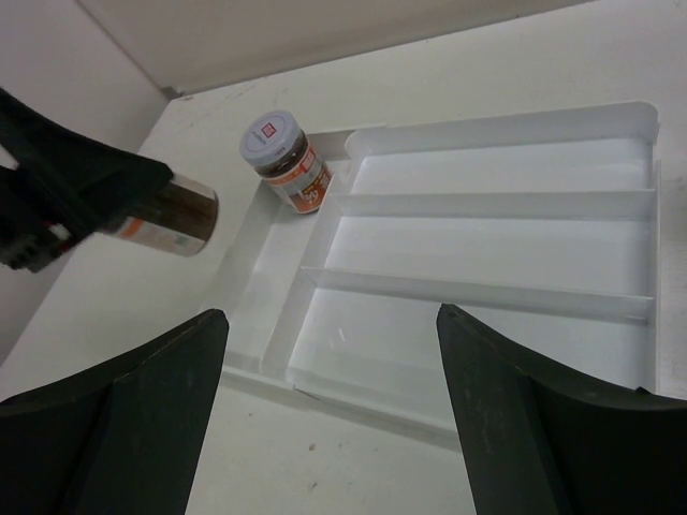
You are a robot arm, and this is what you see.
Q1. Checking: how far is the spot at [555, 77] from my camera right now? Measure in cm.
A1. 40.5 cm

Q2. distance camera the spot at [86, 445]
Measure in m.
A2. 0.069 m

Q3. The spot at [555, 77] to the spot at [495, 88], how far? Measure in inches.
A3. 2.2 in

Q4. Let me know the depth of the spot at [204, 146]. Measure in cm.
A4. 64.6 cm

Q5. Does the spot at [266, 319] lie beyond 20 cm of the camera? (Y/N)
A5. Y

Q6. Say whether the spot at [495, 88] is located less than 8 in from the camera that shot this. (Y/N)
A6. N

